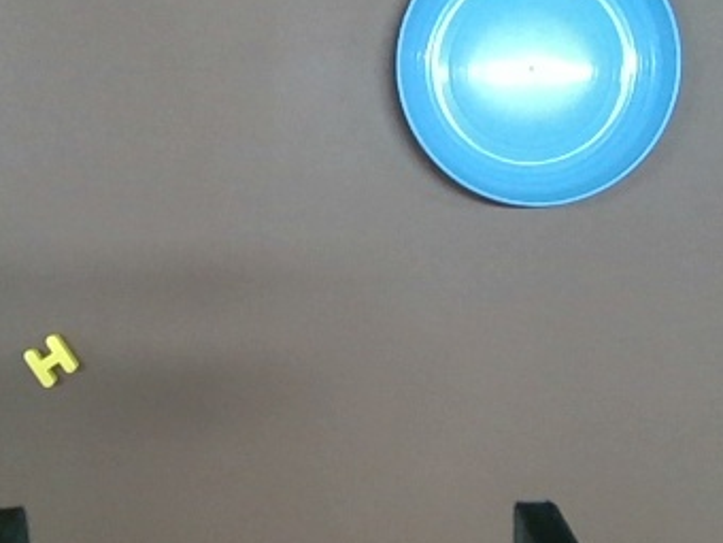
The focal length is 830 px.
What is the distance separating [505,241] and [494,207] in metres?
0.026

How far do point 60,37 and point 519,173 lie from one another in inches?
13.64

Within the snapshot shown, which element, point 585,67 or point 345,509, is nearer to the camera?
point 585,67

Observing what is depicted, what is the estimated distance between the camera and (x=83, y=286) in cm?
60.5

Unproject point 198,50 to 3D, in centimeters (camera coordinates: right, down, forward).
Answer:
(-11.8, -16.1, 58.4)

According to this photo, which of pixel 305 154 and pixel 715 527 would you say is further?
pixel 715 527

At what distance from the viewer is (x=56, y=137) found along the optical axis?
0.590m

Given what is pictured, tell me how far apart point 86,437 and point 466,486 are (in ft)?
0.949

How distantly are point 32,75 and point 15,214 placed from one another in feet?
0.337

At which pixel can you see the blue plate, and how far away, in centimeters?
(541, 62), 58.3 centimeters

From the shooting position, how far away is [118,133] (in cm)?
59.0

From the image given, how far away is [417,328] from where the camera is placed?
24.25 inches

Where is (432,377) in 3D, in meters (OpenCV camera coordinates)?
(0.052, 0.078, 0.621)

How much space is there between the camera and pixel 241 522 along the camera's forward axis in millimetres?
635

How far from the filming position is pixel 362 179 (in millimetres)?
599

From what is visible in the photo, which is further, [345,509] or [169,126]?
[345,509]

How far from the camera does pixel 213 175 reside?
1.956 feet

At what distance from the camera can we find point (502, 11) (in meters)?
0.577
